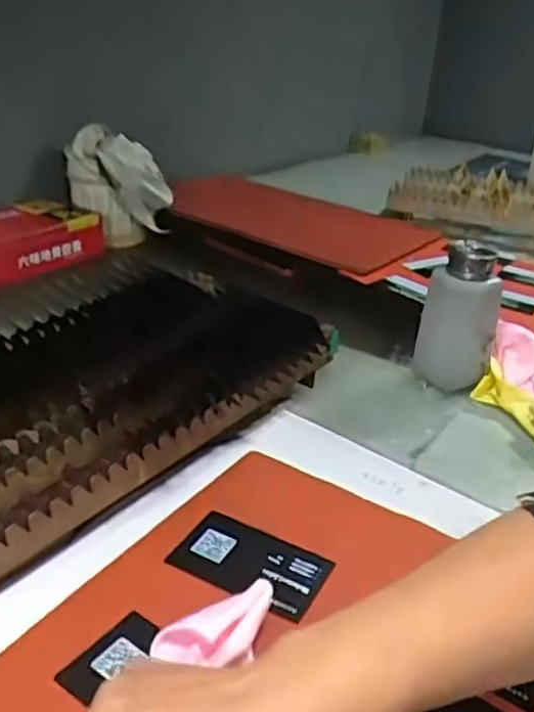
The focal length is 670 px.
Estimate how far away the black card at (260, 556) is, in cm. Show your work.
Endpoints: (186, 536), (317, 595)
Real size: about 8.4 cm
Size in pixels = sqrt((317 - 186)^2 + (595 - 536)^2) = 144 px
Distance from the camera = focal length * real size / size in pixels = 670 * 8.4 / 144 = 39.1 cm
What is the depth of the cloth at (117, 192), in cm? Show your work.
Endpoints: (107, 128), (108, 246)
Real size: about 15.0 cm
Size in pixels = sqrt((108 - 107)^2 + (246 - 128)^2) = 118 px
Distance from the camera = focal length * real size / size in pixels = 670 * 15.0 / 118 = 85.2 cm
